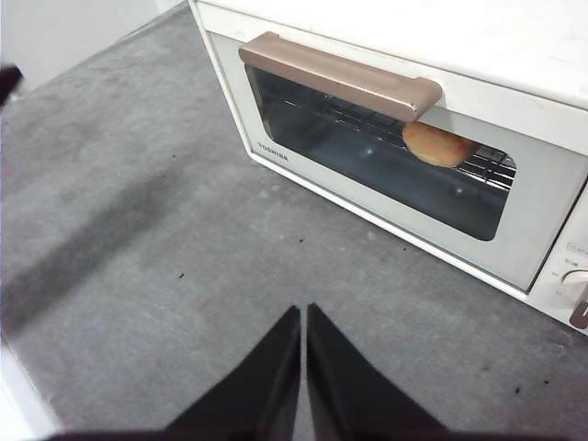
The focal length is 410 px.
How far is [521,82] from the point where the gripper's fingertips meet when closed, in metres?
0.154

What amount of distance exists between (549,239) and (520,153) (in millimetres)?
64

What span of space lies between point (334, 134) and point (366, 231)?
12.4cm

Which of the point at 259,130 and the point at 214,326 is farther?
the point at 259,130

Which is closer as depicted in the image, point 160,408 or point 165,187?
point 160,408

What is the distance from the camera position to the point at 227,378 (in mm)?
82

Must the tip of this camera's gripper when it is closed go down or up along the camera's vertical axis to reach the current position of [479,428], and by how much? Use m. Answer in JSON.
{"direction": "down", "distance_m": 0.116}

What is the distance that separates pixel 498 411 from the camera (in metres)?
0.293

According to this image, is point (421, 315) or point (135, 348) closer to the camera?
point (421, 315)

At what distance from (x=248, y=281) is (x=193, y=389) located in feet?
0.336

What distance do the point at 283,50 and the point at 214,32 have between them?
93 millimetres

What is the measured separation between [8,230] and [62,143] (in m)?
0.148

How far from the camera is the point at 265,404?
73mm

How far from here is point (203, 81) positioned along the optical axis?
61.4cm

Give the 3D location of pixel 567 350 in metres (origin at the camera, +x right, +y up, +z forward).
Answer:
(0.197, -0.098, 0.309)

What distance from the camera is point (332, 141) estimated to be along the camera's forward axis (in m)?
0.458

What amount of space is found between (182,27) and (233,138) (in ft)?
1.105

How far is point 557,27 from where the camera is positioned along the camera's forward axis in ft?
0.680

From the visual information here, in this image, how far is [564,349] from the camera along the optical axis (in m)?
0.309

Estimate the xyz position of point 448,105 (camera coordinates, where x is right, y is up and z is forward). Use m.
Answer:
(0.080, 0.062, 0.226)

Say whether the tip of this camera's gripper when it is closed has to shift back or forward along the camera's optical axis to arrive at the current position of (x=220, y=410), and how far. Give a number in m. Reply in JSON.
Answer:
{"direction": "back", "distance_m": 0.052}

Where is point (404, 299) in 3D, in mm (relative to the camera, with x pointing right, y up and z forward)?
(88, -69, 354)

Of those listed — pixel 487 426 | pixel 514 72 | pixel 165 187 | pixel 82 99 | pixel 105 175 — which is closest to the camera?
pixel 514 72

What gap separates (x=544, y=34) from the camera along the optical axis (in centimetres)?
20.5

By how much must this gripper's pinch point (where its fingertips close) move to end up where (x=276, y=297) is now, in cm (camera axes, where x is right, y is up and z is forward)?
(-2.4, -4.2, 25.4)

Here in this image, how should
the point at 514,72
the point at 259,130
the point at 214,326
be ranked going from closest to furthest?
1. the point at 514,72
2. the point at 214,326
3. the point at 259,130

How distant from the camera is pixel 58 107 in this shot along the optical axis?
638 mm
